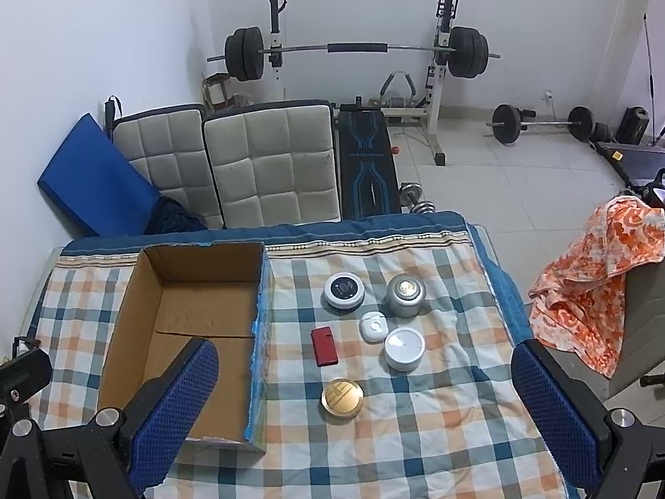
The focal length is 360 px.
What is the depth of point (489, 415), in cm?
50.4
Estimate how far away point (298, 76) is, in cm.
212.5
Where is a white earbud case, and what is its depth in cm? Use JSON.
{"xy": [373, 326], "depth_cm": 61.7}
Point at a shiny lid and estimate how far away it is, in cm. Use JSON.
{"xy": [406, 294], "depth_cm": 63.4}
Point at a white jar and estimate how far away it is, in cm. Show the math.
Location: (404, 349)
Edge pixels: (383, 349), (425, 349)
Span in the image = 425 - 383 = 42 px
Physical span ≈ 6.9 cm
Depth = focal length × physical span / span in the image = 360 × 6.9 / 42 = 59.1 cm
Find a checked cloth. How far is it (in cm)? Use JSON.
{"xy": [366, 475], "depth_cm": 44.6}
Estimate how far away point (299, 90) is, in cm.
220.5
